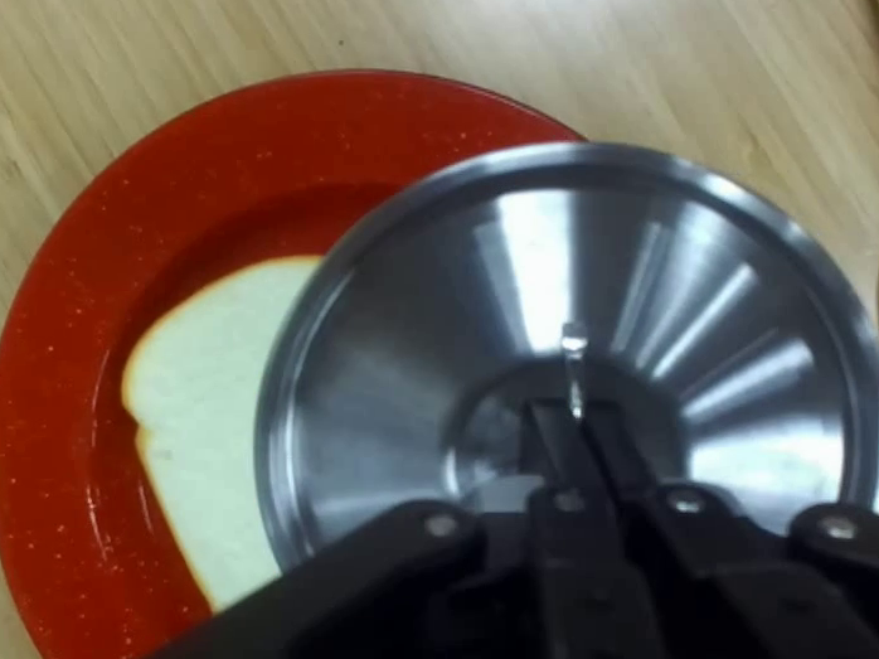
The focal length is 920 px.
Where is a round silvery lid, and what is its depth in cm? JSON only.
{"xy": [574, 272], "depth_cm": 17.2}
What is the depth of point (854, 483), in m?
0.17
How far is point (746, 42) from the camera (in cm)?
29.5
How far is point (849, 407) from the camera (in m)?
0.17
